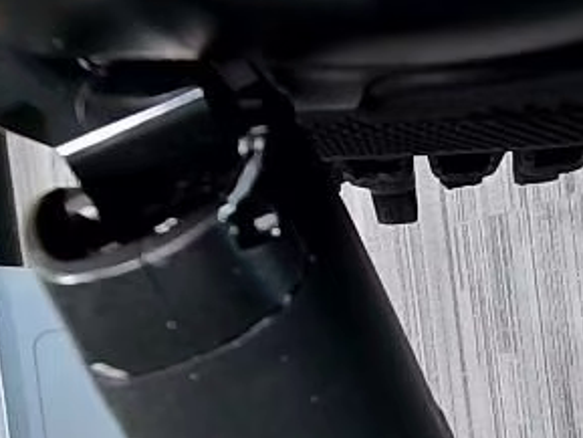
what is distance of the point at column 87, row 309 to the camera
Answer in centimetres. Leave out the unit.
6.7
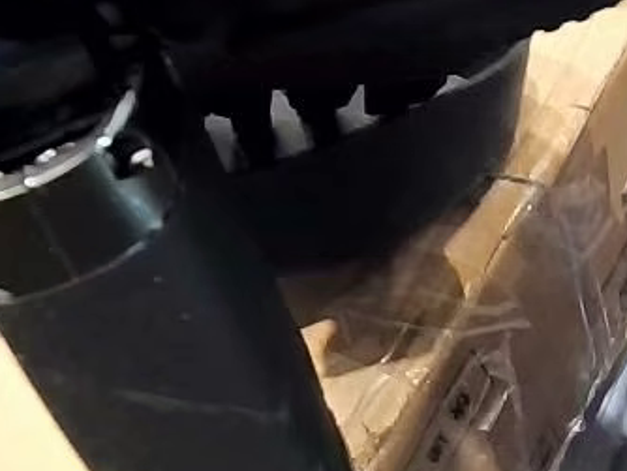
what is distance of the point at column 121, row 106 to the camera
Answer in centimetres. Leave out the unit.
5.9
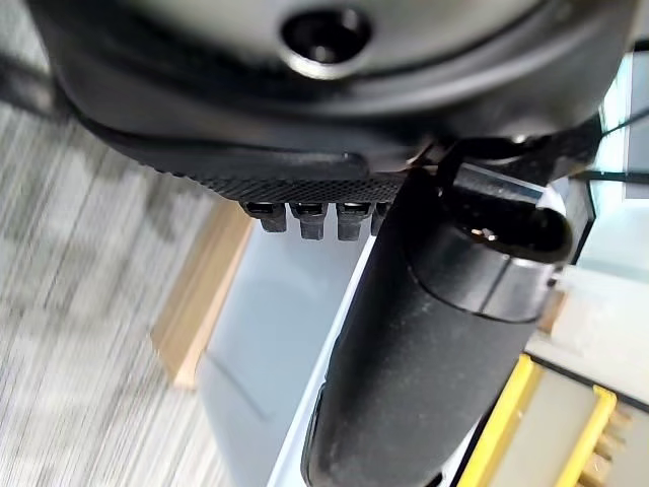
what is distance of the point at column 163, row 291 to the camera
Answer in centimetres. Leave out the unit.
61.1
